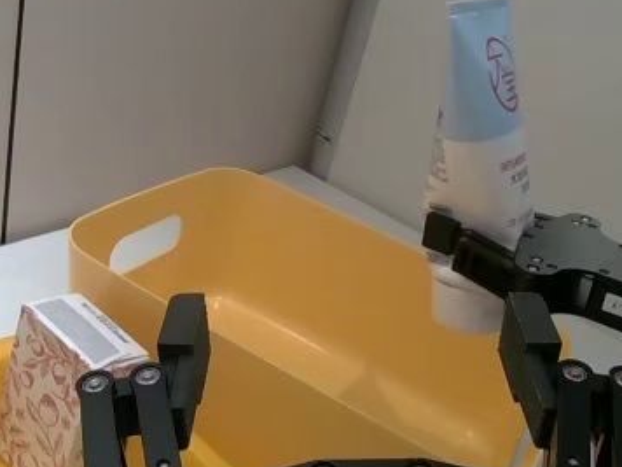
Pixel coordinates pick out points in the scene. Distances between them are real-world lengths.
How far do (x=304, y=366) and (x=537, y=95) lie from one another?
0.368m

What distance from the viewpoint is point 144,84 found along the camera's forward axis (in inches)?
23.86

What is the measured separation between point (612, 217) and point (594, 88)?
0.425 feet

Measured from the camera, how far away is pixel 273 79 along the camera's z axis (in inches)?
30.32

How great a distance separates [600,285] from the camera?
308 millimetres

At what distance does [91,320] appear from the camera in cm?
36.2

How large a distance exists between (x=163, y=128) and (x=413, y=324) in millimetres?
321

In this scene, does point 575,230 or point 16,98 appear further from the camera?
point 16,98

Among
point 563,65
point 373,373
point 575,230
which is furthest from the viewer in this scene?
point 563,65

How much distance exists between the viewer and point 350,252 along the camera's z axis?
50.8cm

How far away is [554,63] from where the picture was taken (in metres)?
0.668

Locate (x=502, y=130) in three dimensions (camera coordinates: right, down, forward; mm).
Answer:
(90, -48, 319)

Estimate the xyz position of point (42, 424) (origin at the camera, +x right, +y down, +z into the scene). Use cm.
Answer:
(-14.1, 10.0, 36.4)

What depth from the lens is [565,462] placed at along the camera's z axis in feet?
0.452

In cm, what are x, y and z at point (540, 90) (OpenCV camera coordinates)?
(22.9, -14.3, 67.8)

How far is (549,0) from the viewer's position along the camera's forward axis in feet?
2.156

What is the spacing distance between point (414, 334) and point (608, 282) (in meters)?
0.208

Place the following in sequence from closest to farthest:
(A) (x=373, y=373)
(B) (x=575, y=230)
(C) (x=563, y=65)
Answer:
1. (B) (x=575, y=230)
2. (A) (x=373, y=373)
3. (C) (x=563, y=65)

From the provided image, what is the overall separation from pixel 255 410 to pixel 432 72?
1.609ft

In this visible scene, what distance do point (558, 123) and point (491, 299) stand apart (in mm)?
389

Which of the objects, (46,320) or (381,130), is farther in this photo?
(381,130)

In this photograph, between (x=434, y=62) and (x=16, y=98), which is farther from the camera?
(x=434, y=62)

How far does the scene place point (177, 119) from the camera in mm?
677
